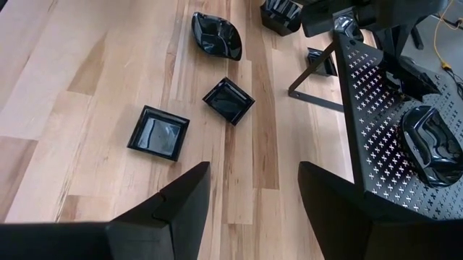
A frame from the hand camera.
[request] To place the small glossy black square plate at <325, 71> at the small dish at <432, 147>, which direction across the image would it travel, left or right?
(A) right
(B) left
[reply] A
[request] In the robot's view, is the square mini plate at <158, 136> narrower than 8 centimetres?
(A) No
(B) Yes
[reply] B
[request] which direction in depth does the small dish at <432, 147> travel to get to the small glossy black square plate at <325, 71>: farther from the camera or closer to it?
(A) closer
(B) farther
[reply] B
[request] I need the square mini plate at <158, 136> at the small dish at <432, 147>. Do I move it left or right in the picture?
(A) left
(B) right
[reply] B
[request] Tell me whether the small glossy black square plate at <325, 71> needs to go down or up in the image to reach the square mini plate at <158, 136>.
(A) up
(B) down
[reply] B
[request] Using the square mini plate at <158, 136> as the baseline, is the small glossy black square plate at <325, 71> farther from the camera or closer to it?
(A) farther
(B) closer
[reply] A
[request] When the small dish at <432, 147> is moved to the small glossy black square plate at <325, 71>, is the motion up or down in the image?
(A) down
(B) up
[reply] B
